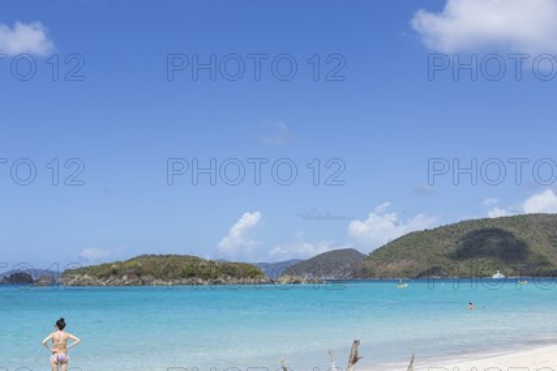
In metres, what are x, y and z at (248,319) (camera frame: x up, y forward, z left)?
(-9.23, 47.89, 2.06)

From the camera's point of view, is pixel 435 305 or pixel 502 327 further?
pixel 435 305

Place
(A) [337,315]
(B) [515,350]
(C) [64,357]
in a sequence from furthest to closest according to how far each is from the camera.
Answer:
1. (A) [337,315]
2. (B) [515,350]
3. (C) [64,357]

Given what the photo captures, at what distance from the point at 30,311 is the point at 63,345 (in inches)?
2008

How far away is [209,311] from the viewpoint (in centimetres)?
5969

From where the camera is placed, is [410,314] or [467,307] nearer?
[410,314]

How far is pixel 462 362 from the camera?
69.8 feet

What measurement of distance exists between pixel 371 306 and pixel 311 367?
45.6 metres

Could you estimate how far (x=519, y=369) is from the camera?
58.3ft

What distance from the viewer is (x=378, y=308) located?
60.7 m

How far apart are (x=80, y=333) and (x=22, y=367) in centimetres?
1551

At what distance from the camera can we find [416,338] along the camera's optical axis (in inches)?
1229

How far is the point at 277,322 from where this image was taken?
146 ft

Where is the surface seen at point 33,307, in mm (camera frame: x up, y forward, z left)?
(-13184, 75518, 26431)

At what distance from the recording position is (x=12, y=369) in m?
22.7

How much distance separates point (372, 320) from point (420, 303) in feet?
89.0

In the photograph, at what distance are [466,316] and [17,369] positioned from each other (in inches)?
1317

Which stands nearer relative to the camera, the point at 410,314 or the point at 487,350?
the point at 487,350

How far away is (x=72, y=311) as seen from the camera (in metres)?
66.4

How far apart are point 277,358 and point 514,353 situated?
8330 mm

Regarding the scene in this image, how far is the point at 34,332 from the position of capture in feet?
129

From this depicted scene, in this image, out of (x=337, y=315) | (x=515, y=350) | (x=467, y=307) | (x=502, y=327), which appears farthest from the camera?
(x=467, y=307)

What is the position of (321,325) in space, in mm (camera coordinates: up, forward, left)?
(-8205, 40497, -2518)
